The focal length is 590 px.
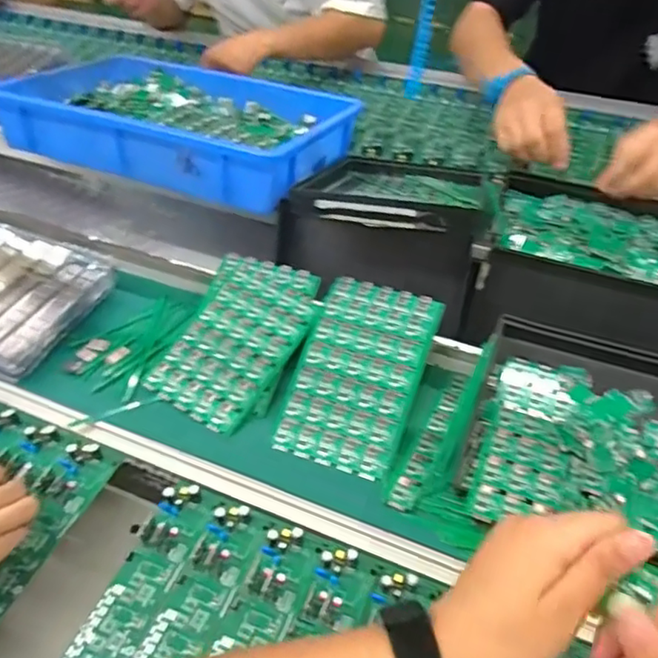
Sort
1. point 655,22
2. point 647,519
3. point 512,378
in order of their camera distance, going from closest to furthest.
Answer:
point 647,519 < point 512,378 < point 655,22

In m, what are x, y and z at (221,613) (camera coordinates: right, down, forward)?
(-0.081, 0.215, 0.442)

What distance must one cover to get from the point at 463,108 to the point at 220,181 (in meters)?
0.520

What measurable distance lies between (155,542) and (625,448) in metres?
0.395

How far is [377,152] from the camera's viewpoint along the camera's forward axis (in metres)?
0.906

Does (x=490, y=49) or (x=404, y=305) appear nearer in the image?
(x=404, y=305)

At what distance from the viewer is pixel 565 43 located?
107.7 centimetres

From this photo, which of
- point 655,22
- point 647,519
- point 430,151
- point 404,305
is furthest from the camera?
point 655,22

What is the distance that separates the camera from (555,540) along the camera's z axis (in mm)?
280

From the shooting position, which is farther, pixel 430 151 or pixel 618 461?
pixel 430 151

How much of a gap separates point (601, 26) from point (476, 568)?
104.9 centimetres

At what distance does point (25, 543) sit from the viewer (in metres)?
0.477

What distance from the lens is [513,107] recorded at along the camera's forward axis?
768 mm

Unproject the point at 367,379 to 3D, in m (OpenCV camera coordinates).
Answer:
(0.036, 0.048, 0.556)

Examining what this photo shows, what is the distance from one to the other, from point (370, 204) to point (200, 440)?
11.27 inches

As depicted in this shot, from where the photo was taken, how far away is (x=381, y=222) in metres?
0.598

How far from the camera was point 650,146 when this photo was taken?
2.406ft

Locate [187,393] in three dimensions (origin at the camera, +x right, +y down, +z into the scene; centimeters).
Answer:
(-13.6, 6.2, 56.5)

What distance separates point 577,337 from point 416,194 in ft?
0.863

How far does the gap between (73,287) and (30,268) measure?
69mm

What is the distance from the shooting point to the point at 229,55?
39.43 inches

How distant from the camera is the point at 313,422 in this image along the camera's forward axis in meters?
0.541

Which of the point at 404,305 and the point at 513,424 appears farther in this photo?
the point at 404,305
